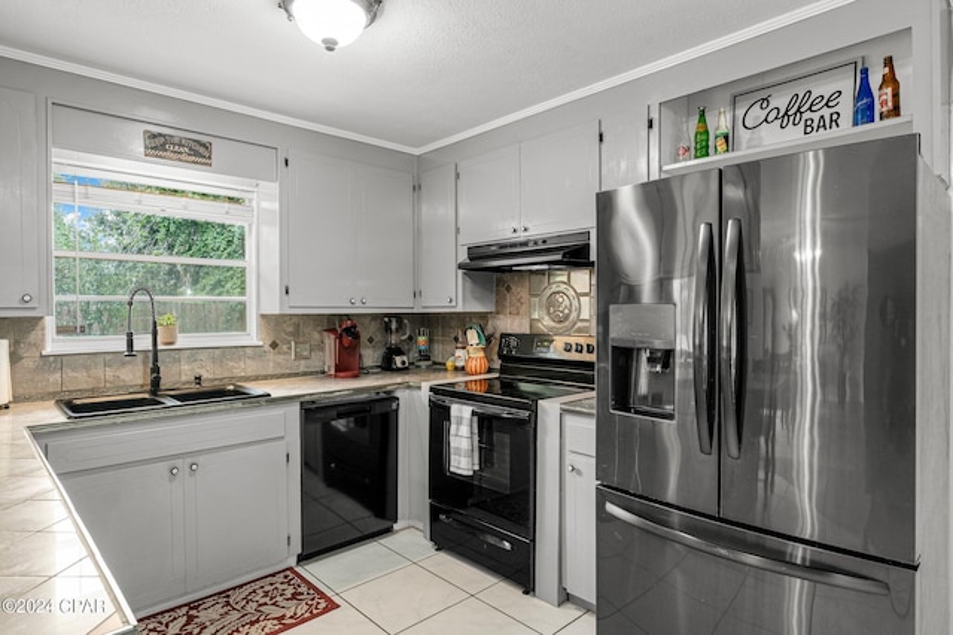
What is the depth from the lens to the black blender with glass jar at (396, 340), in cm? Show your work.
Edge pixels: (398, 316), (395, 371)
Actual size parallel to the image plane ≈ 37.6 cm
Apparent size = √((398 − 395)² + (371 − 316)²) = 55 px
Focal length ≈ 570 px
Distance = focal length × actual size / apparent size = 570 × 37.6 / 55 = 389.7 cm
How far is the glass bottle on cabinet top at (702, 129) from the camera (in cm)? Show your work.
Edge pixels: (701, 106), (701, 158)
Actual size parallel to the image plane ≈ 22.0 cm
Apparent size = 158 − 106 = 52 px
Distance = focal length × actual size / apparent size = 570 × 22.0 / 52 = 241.2 cm
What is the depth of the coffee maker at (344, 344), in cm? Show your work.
Edge pixels: (347, 318), (350, 378)
Actual size parallel to the image plane ≈ 36.0 cm
Apparent size = √((350 − 347)² + (378 − 318)²) = 60 px
Distance = focal length × actual size / apparent size = 570 × 36.0 / 60 = 342.0 cm
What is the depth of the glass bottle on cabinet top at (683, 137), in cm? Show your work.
Edge pixels: (683, 118), (683, 161)
Actual size parallel to the image plane ≈ 19.4 cm
Apparent size = 161 − 118 = 43 px
Distance = focal length × actual size / apparent size = 570 × 19.4 / 43 = 257.2 cm
